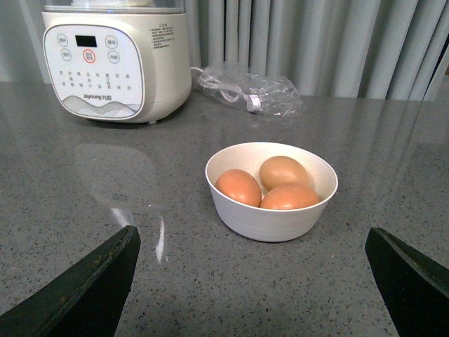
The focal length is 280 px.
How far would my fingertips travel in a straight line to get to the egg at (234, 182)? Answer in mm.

148 millimetres

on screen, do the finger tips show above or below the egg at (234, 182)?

below

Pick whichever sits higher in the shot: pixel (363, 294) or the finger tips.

the finger tips

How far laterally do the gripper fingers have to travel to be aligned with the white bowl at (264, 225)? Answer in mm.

22 millimetres to the right

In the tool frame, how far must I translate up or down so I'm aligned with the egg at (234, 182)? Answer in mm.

62 millimetres down

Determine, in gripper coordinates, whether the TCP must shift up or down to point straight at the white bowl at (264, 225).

down

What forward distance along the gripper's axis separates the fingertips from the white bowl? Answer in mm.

93 millimetres

